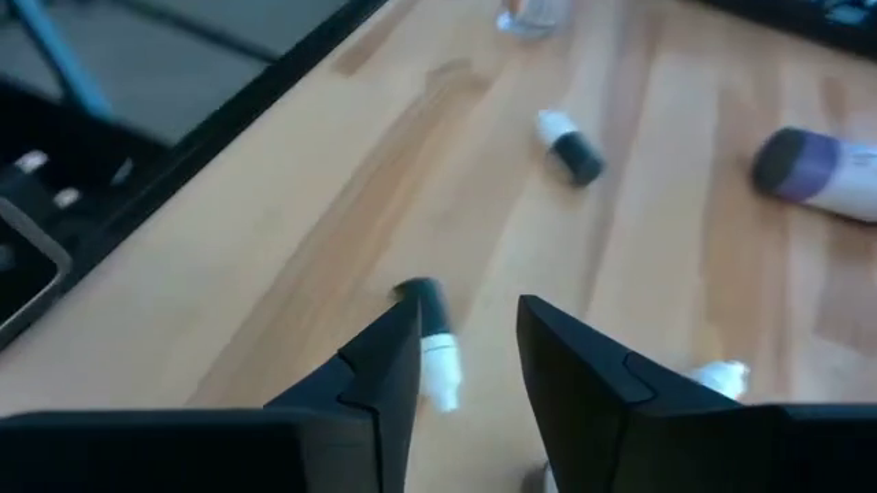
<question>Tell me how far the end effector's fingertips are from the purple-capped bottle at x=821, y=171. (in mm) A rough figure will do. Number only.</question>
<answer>220</answer>
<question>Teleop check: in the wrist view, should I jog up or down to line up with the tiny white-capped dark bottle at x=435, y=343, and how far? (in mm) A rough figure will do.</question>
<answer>down 31</answer>
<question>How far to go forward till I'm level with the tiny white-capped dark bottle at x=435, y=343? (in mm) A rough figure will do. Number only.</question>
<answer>38</answer>
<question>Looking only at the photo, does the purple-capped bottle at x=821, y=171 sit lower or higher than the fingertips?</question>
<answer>higher</answer>
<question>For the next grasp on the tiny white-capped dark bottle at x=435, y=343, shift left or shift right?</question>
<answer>left</answer>
